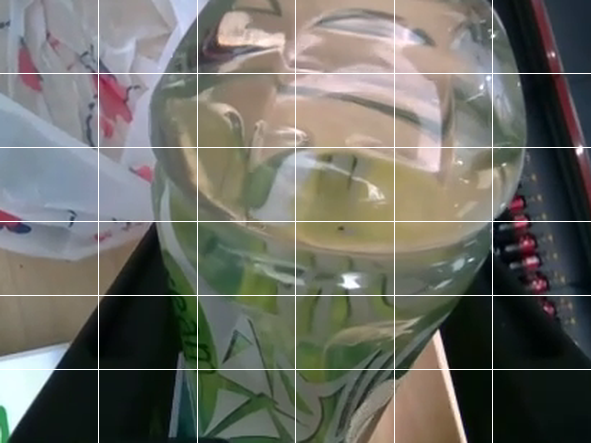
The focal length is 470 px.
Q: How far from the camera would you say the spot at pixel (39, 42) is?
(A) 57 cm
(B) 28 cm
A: (B)
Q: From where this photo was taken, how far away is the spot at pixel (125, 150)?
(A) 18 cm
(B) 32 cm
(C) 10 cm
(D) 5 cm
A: (B)
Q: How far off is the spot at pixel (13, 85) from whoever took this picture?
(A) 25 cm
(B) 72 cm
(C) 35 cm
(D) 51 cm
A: (A)
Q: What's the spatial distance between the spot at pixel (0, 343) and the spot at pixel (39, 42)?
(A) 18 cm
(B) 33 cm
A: (A)
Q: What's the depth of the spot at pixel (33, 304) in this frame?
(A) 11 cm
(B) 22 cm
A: (B)
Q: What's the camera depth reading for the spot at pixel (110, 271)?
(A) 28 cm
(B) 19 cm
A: (A)
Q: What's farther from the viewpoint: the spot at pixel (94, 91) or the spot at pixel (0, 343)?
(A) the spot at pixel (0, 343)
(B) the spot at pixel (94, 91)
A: (B)
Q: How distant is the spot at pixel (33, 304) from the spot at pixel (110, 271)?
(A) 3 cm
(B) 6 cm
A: (B)
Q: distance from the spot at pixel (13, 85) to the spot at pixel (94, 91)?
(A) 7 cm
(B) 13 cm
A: (A)
